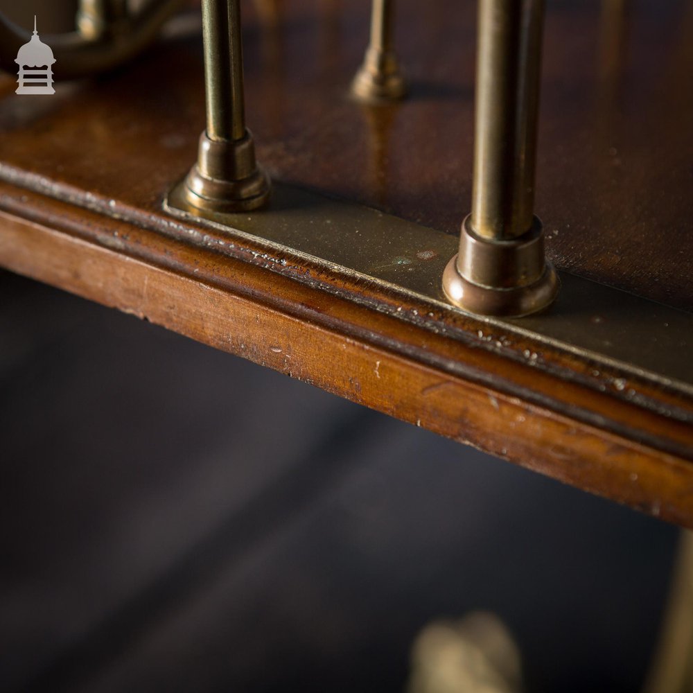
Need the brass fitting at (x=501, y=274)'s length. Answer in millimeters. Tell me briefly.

The actual length of the brass fitting at (x=501, y=274) is close to 25 mm.

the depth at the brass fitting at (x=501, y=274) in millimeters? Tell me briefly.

The distance from the camera to the brass fitting at (x=501, y=274) is 339 mm.

